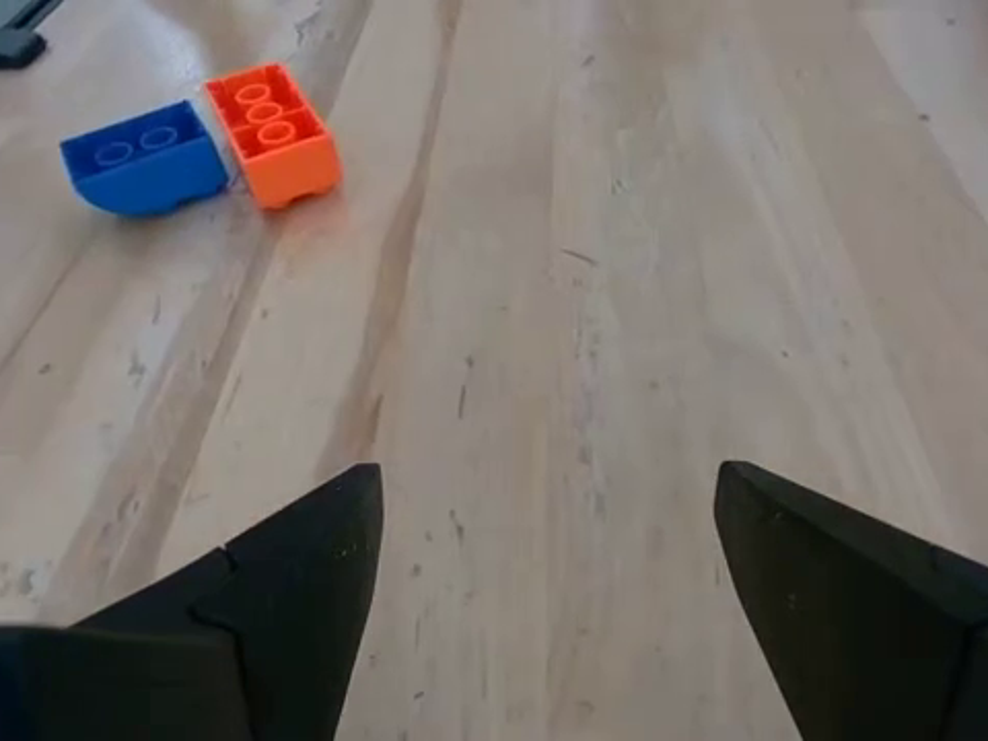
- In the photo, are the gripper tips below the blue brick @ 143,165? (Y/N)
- Y.
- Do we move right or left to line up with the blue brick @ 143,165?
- The blue brick @ 143,165 is positioned to the gripper's left.
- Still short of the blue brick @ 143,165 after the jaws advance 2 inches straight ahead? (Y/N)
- Y
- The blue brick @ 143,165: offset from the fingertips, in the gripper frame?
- In gripper coordinates, the offset from the fingertips to the blue brick @ 143,165 is 5.0 inches left, 1.7 inches up and 5.6 inches forward.
